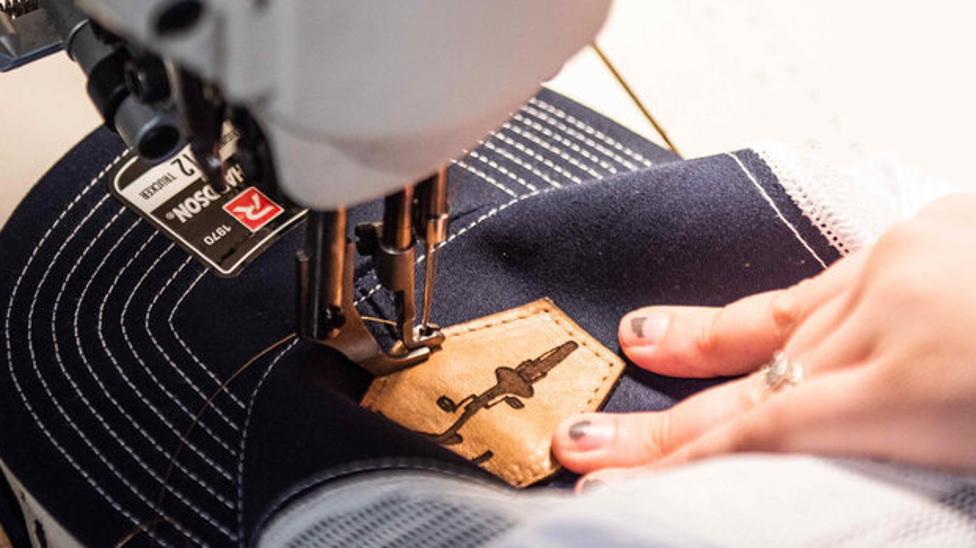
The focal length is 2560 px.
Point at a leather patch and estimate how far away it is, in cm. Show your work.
Pixel: (502, 388)
Edges: (367, 407), (622, 360)
Size in the image = sqrt((622 - 367)^2 + (407 - 360)^2) = 259 px
Real size ≈ 6.7 cm
Depth = focal length * real size / size in the image = 2560 * 6.7 / 259 = 66.2 cm
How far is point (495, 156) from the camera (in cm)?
72.6
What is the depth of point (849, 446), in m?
0.59
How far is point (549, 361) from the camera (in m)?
0.67
